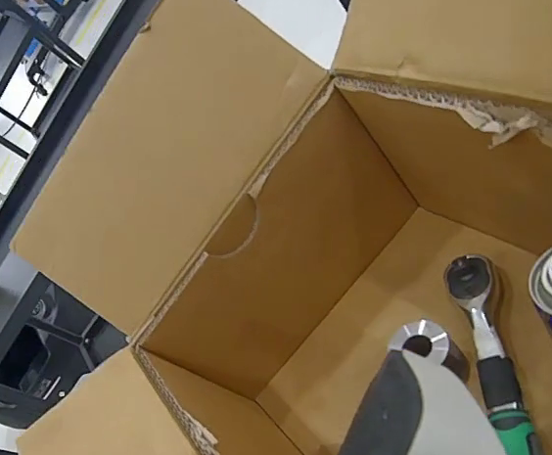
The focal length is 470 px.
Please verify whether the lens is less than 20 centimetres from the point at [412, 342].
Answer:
no
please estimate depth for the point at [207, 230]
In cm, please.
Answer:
Looks like 35.7 centimetres.
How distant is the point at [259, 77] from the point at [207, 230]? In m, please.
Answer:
They're about 0.109 metres apart.
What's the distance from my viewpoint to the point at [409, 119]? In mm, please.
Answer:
Its depth is about 321 millimetres.
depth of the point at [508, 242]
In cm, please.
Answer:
37.8 centimetres.
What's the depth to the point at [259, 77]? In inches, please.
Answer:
Depth: 13.9 inches.
